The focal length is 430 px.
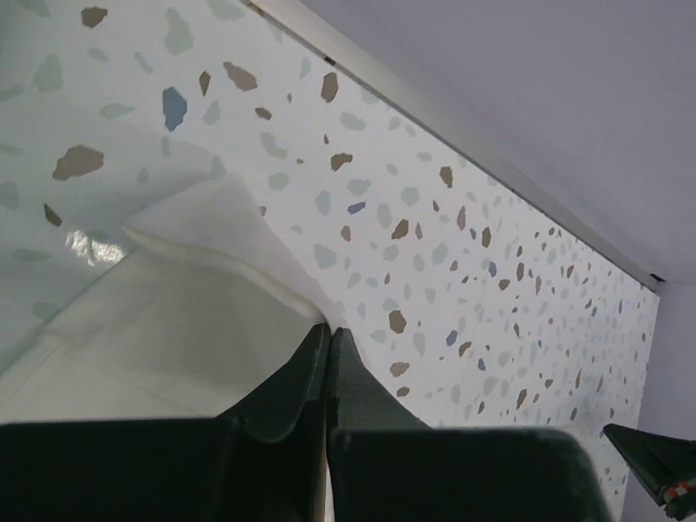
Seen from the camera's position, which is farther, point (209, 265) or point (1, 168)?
point (209, 265)

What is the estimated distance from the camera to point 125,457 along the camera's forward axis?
1.23 inches

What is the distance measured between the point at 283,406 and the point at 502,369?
1.281 ft

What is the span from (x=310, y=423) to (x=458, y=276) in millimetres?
313

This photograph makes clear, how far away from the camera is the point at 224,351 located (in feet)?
0.797

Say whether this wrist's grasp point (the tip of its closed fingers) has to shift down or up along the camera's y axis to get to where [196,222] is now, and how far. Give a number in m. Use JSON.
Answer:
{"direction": "up", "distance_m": 0.047}

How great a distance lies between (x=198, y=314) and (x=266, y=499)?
0.643ft

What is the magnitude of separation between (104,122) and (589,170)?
0.395 m

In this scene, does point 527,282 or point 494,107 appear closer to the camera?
point 494,107

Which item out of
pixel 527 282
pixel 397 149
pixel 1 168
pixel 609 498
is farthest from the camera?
pixel 609 498

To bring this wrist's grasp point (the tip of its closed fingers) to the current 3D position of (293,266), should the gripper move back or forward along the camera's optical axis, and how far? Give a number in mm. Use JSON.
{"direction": "forward", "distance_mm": 119}

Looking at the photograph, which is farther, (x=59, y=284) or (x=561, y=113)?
(x=561, y=113)

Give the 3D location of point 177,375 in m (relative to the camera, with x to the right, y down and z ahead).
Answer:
(-0.096, 0.060, 0.228)

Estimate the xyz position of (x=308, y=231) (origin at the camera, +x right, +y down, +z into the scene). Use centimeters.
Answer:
(-3.0, -2.1, 27.3)

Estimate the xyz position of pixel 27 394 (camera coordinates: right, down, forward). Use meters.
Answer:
(-0.146, 0.058, 0.187)

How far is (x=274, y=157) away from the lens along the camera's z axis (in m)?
0.255

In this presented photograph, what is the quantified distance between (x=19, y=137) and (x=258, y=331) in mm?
148

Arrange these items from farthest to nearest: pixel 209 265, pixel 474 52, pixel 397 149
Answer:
pixel 397 149, pixel 474 52, pixel 209 265

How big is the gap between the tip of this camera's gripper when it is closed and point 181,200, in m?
0.125

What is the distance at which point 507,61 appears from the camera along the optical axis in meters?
0.276

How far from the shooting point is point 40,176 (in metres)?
0.185

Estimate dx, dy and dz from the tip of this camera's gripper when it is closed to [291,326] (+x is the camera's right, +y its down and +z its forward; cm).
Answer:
(-3.2, 1.5, 11.9)

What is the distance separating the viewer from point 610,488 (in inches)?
25.23

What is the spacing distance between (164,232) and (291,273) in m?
0.080

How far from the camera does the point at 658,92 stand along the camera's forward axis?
0.266 metres

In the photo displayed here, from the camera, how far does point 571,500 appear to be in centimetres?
3.0

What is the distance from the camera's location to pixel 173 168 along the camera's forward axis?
0.219m
